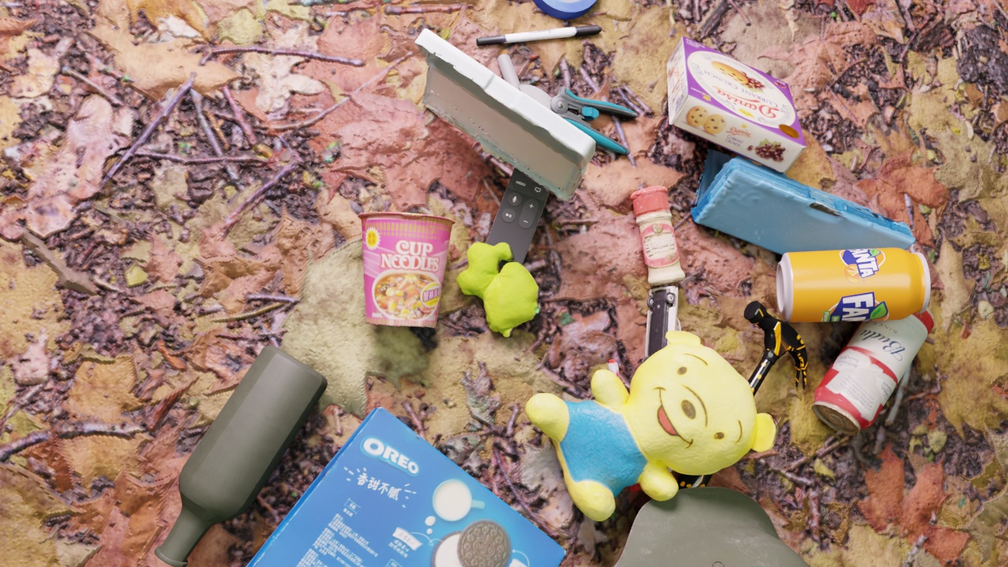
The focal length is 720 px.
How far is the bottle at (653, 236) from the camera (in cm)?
80.6
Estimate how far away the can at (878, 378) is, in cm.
82.2
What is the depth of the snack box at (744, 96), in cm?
81.1
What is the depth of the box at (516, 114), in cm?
72.4
